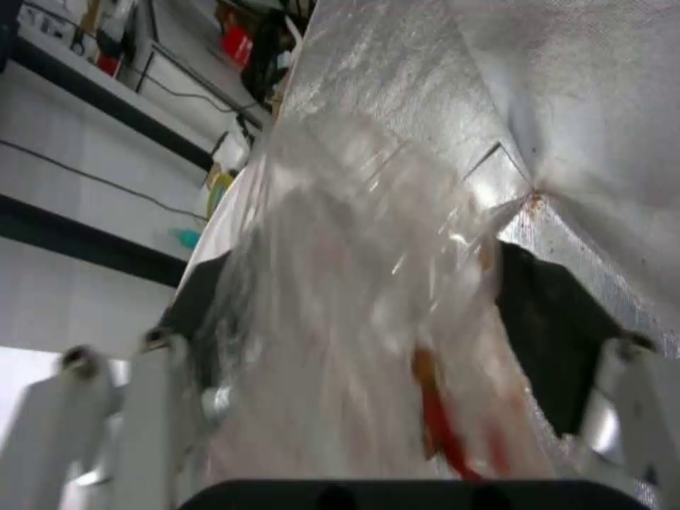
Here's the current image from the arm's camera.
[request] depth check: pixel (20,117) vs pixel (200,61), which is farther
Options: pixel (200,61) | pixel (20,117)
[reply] pixel (200,61)
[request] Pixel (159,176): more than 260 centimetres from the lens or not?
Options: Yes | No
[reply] No
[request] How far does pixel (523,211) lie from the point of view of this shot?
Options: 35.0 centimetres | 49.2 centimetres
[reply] 35.0 centimetres
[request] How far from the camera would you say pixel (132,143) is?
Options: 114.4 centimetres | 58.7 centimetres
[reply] 114.4 centimetres
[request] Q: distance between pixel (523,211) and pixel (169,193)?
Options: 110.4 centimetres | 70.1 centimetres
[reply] 110.4 centimetres
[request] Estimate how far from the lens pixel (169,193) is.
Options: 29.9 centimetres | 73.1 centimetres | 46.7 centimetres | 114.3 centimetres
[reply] 114.3 centimetres
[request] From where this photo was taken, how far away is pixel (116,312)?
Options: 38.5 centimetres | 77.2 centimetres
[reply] 77.2 centimetres
